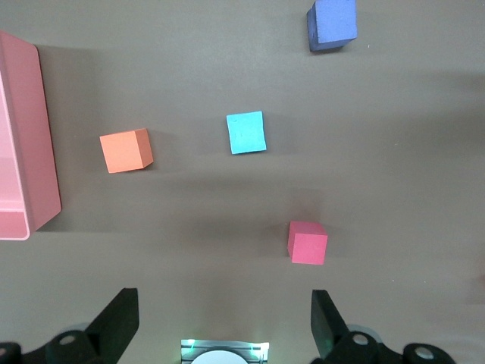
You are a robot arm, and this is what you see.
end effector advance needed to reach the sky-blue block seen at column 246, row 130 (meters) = 0.318
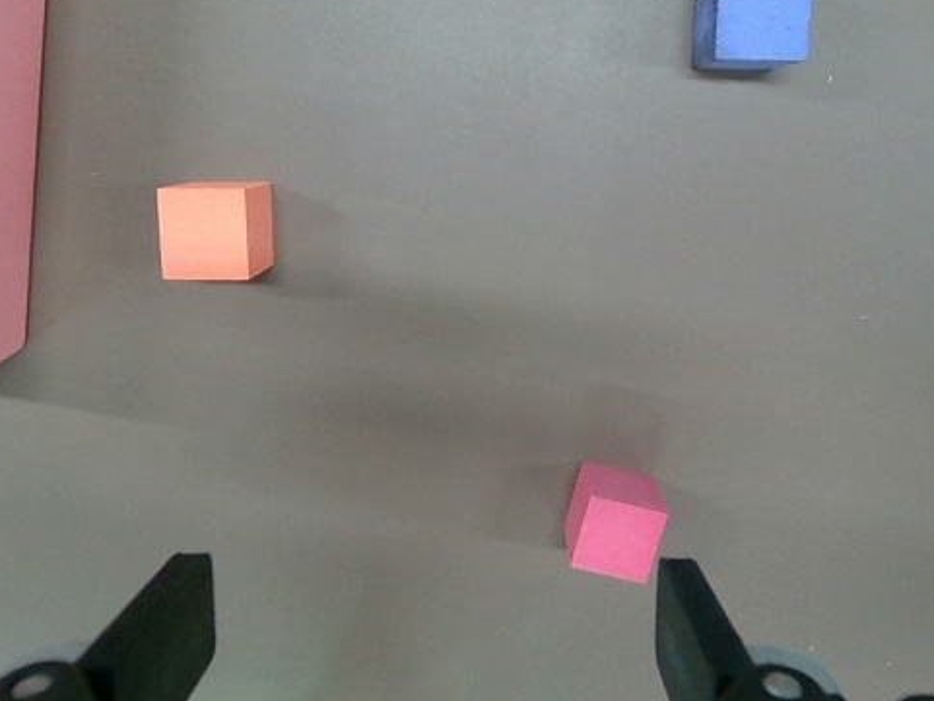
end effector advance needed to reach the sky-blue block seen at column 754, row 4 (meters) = 0.321
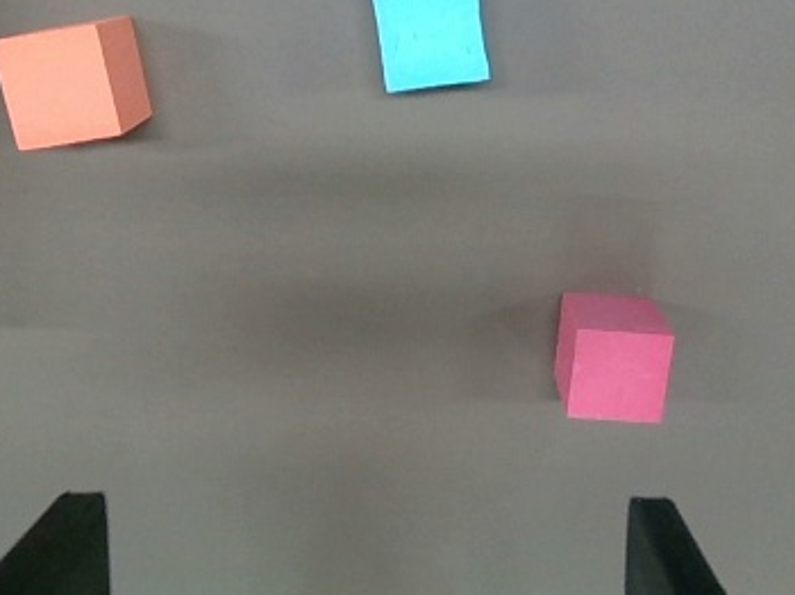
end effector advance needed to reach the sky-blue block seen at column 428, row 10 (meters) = 0.318
